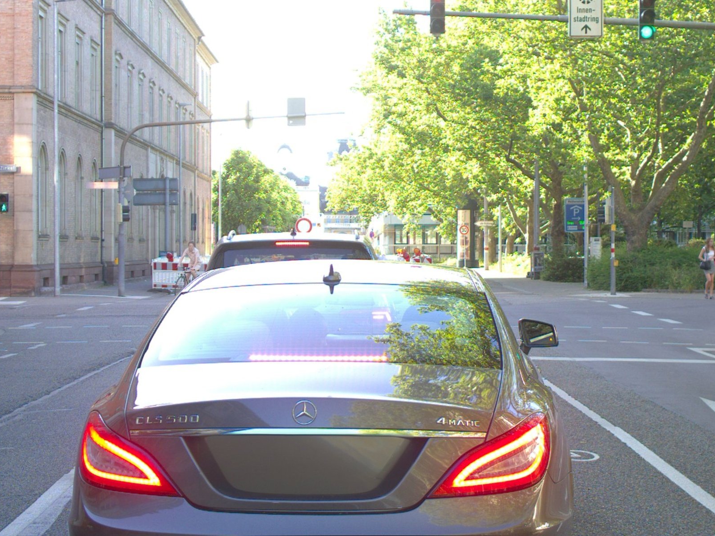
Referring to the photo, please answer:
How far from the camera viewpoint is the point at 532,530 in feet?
16.3

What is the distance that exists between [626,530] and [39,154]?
37858 millimetres

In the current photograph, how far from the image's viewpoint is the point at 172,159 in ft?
229

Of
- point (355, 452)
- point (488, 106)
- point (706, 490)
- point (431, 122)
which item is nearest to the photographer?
point (355, 452)

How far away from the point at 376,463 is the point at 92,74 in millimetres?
49187

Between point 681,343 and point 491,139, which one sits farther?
point 491,139

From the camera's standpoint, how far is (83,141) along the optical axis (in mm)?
50121

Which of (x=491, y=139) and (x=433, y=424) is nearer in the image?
(x=433, y=424)

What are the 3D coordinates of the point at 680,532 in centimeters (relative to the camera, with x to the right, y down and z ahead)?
(174, 141, 825)

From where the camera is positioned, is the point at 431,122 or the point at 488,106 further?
the point at 431,122

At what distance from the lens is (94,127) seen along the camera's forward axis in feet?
170

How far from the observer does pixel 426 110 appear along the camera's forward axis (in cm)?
7167

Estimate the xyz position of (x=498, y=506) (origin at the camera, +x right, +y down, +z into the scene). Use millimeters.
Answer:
(460, 774, 5010)

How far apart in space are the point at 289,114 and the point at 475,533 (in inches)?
1706

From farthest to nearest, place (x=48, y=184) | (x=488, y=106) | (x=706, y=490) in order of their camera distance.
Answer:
1. (x=488, y=106)
2. (x=48, y=184)
3. (x=706, y=490)

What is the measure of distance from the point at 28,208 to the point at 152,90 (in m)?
20.3

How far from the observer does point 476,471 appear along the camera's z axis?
497cm

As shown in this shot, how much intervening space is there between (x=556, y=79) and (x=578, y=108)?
407 centimetres

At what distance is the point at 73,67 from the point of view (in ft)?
161

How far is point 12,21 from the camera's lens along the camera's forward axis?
4432 cm

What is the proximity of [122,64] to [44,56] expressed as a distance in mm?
12498

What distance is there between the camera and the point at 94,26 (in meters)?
51.7

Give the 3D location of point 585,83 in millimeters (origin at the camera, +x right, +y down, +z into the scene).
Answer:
(7572, -6074, 50768)
